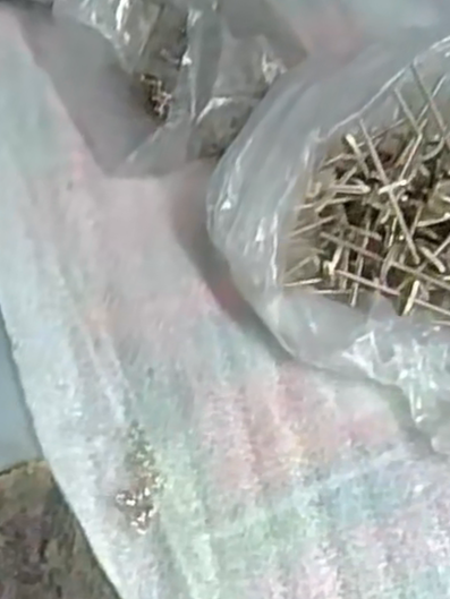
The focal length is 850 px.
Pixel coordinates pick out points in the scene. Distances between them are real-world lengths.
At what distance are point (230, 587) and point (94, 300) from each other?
13.1 cm

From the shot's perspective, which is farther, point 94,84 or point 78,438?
point 94,84

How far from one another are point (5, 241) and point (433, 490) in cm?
20.6

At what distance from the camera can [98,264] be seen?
36.4 centimetres

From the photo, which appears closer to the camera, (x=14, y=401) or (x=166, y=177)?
(x=14, y=401)

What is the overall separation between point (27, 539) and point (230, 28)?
23.6 cm

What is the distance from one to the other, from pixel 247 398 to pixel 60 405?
0.233 ft

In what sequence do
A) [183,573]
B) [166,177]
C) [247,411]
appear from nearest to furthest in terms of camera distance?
[183,573] → [247,411] → [166,177]

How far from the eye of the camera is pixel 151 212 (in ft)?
1.247

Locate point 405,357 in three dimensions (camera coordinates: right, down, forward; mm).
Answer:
(67, 22, 311)

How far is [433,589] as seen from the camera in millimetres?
280

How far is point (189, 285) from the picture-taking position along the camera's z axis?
0.353 meters

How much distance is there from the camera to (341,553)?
0.290m

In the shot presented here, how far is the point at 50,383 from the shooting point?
33.1 cm

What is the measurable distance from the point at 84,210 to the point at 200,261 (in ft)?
0.201

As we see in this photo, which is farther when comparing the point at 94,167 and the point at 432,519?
the point at 94,167

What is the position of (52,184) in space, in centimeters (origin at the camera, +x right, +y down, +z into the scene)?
(-7.6, -5.1, 39.2)

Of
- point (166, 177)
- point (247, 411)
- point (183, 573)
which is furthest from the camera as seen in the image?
point (166, 177)

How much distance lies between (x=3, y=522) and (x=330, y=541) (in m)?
0.113

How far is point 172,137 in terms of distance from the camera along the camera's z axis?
37.8cm

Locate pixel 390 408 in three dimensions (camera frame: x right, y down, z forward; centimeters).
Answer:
(6.4, 4.2, 32.0)

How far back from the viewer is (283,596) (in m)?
0.283

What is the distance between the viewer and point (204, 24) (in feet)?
1.254
